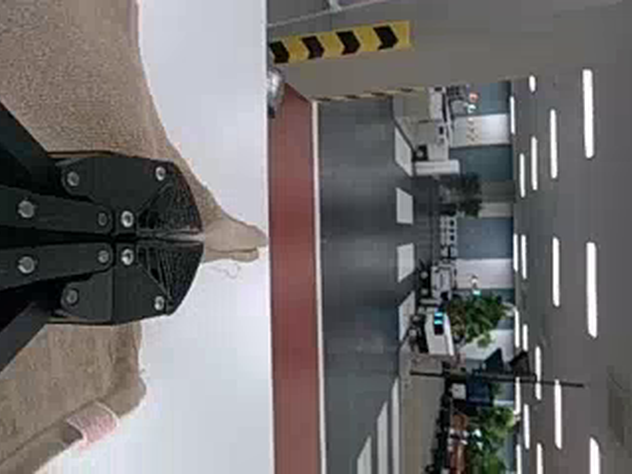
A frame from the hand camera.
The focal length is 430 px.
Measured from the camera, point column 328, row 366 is 3.52 m away.
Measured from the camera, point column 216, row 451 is 0.46 m away.
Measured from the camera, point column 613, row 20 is 1.84 m away.
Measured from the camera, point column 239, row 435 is 0.50 m away.
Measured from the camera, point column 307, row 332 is 3.13 m away.
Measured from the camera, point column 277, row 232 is 2.75 m away.
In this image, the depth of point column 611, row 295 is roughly 4.84 m.
